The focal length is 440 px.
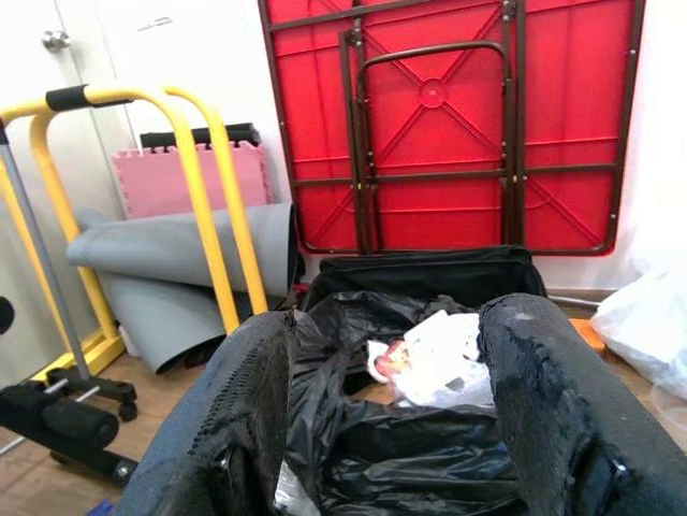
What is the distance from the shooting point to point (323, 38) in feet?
3.682

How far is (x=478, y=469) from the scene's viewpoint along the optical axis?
2.126 ft

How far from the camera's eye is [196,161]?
40.89 inches

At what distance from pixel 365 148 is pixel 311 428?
0.733 meters

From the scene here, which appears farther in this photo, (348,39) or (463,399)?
(348,39)

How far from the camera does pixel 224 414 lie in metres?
0.064

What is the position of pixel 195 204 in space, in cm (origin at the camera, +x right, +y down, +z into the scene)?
(-35.9, -12.2, 106.4)

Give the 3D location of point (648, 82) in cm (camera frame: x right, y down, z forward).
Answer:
(69.0, -39.1, 99.1)

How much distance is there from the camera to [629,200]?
1.086 m

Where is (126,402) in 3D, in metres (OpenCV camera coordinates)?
(-0.524, 0.354, 1.052)

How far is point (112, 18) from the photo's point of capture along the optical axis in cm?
138.6

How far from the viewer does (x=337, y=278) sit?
1.003 metres

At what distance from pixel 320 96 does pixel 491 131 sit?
0.456 m

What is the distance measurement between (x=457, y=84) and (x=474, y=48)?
0.277 ft

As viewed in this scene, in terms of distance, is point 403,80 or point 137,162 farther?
point 137,162

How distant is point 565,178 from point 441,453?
74.0 centimetres

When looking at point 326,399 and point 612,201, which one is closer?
point 326,399

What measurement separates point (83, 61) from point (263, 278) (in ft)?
3.235

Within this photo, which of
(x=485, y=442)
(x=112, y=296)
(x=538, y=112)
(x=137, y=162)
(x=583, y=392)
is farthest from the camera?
(x=137, y=162)

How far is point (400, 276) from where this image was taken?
0.975 meters

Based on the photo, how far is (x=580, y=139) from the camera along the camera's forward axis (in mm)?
1029

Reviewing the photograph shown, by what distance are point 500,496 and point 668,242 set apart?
0.728m

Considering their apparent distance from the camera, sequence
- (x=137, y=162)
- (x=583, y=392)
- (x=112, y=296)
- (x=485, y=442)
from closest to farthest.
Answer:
(x=583, y=392) < (x=485, y=442) < (x=112, y=296) < (x=137, y=162)
